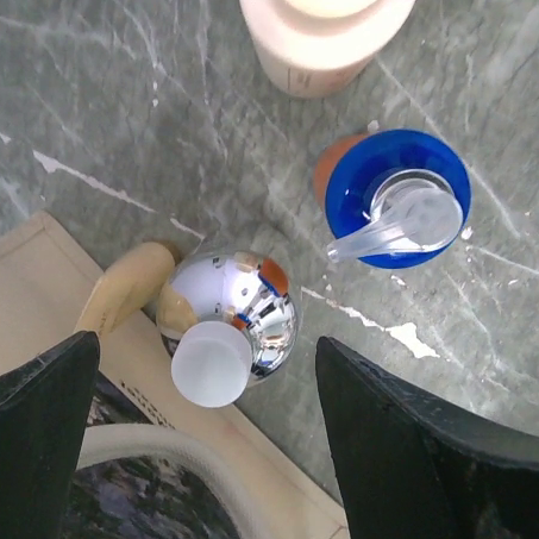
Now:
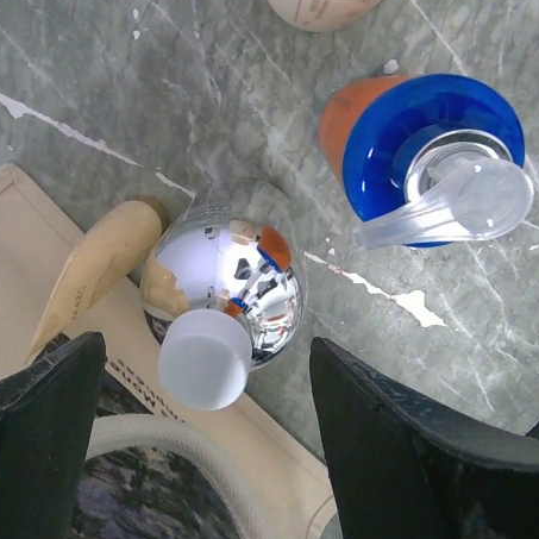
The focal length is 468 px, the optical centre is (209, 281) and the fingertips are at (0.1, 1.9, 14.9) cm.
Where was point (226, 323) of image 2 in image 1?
[231, 332]
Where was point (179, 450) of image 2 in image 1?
[188, 463]
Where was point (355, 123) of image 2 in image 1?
[334, 167]
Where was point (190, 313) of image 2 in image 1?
[200, 324]
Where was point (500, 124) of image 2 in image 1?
[445, 167]
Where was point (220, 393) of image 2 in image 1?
[224, 389]
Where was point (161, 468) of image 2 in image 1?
[172, 481]
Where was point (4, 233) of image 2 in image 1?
[34, 271]
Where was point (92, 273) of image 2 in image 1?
[115, 299]
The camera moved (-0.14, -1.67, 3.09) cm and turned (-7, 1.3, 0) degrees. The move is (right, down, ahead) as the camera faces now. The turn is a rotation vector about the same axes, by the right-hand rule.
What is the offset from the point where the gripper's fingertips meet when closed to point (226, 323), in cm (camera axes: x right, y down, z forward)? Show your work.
Same point in image 1: (231, 332)
Lens distortion: small
Without the rotation = (231, 332) rotated by (7, -1.3, 0) degrees = (220, 275)
Shift in y = 275 − 323 = -48 px
Pixels from centre = 275 − 281 = -6 px
Depth = (focal length × move down − pixels from centre × move ahead) / shift = (468 × (-1.67) − (-6) × 3.09) / (-48) = (-781.56 − (-18.54)) / (-48) = -763.02 / (-48) = 15.9 cm
Right of the camera = (x − centre x) × depth / focal length = (226 − 209) × 15.9 / 468 = 0.6 cm
Down from the camera = (y − centre y) × depth / focal length = (323 − 281) × 15.9 / 468 = 1.4 cm
From the fingertips = (right, down, depth) − fingertips = (0.6, 1.4, 15.9) − (0.1, 1.9, 14.9) = (0.5, -0.5, 1.0) cm
Between the fingers? maybe
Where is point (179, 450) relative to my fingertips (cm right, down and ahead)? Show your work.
Same point in image 1: (188, 463)
Lens distortion: small
Without the rotation = (188, 463) rotated by (7, -1.3, 0) degrees = (178, 400)
Shift in y = 400 − 450 = -50 px
Pixels from centre = 400 − 281 = 119 px
Depth = (focal length × move down − pixels from centre × move ahead) / shift = (468 × (-1.67) − 119 × 3.09) / (-50) = (-781.56 − 367.71) / (-50) = -1149.27 / (-50) = 23.0 cm
Right of the camera = (x − centre x) × depth / focal length = (179 − 209) × 23.0 / 468 = -1.5 cm
Down from the camera = (y − centre y) × depth / focal length = (450 − 281) × 23.0 / 468 = 8.3 cm
From the fingertips = (right, down, depth) − fingertips = (-1.5, 8.3, 23.0) − (0.1, 1.9, 14.9) = (-1.6, 6.4, 8.1) cm
Between the fingers? no
